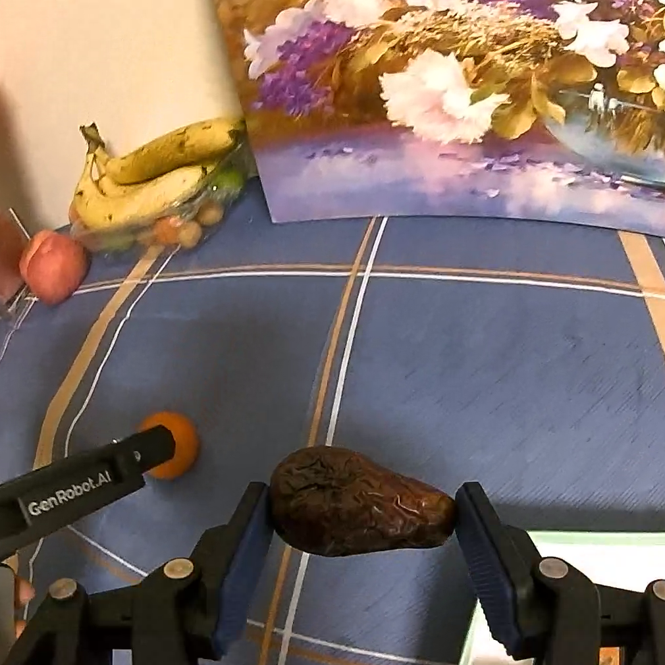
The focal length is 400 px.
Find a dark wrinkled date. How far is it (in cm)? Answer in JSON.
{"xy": [335, 504], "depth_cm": 10.4}
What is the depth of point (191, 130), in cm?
27.2
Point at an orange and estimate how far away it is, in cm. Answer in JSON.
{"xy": [182, 429], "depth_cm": 20.8}
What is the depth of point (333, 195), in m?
0.298
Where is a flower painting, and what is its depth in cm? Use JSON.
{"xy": [554, 87], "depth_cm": 19.3}
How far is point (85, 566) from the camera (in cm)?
19.3
